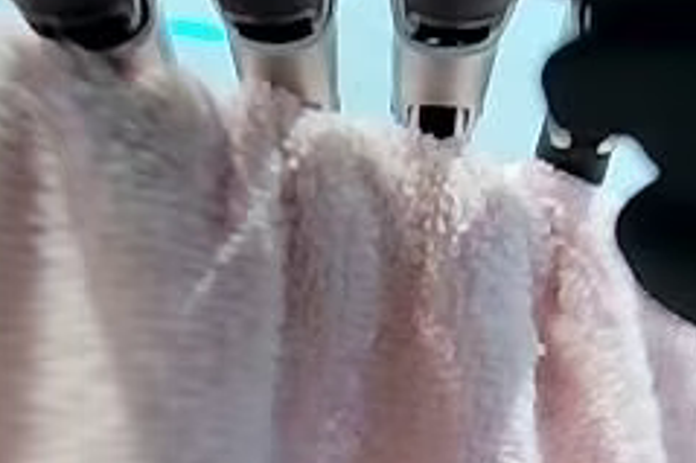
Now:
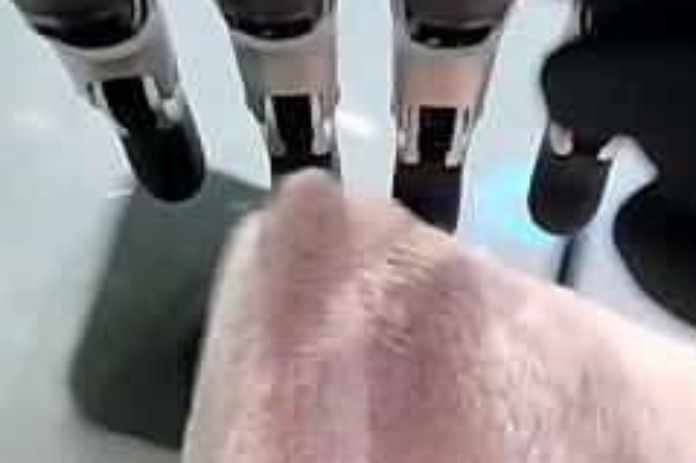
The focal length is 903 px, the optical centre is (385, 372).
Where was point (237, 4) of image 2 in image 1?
on the gripper
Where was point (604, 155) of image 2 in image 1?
on the gripper
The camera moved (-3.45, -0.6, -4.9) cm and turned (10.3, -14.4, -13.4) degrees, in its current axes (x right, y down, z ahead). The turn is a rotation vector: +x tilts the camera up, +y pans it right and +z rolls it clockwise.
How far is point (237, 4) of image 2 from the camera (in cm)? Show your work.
Same point in image 1: it moves with the camera, so can't triangulate
Depth ~ 11.4 cm
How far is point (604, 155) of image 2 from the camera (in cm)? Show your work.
Same point in image 1: it moves with the camera, so can't triangulate
Depth ~ 15.1 cm
